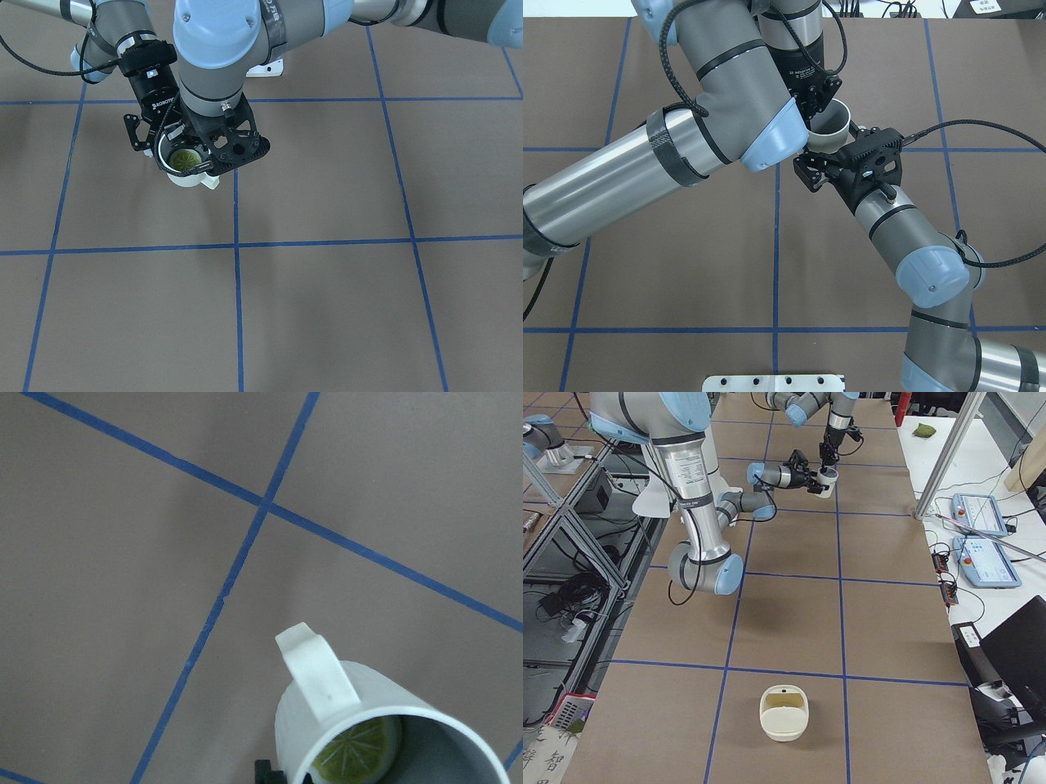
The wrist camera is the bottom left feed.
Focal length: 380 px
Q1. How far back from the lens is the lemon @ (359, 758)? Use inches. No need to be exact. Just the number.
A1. 8

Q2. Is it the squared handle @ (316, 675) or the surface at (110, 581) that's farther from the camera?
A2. surface at (110, 581)

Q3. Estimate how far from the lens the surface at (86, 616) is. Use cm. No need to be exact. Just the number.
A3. 39

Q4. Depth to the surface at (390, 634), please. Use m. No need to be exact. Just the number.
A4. 0.40

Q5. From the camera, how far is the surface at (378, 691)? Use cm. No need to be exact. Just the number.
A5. 16

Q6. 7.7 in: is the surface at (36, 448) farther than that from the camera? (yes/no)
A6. yes

